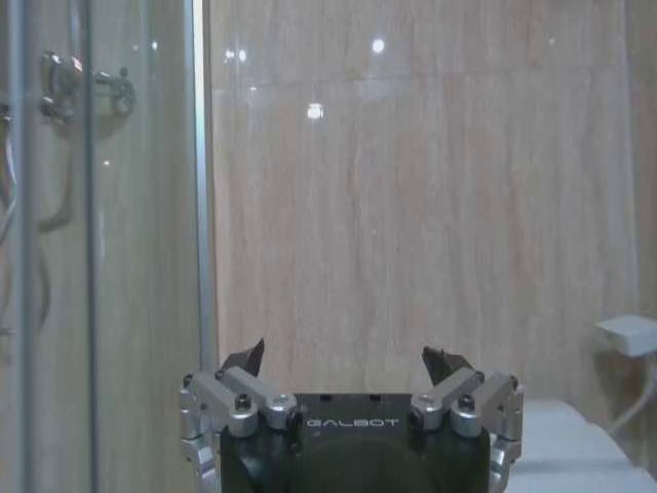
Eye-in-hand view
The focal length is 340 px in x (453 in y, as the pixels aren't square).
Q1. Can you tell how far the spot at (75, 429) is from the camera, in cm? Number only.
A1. 40.5

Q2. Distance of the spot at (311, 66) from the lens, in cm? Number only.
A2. 82.1

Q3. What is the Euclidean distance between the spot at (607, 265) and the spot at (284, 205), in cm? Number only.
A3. 79.0

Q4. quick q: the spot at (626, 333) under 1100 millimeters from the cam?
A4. Yes.

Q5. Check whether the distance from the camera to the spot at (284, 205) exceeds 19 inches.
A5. Yes.

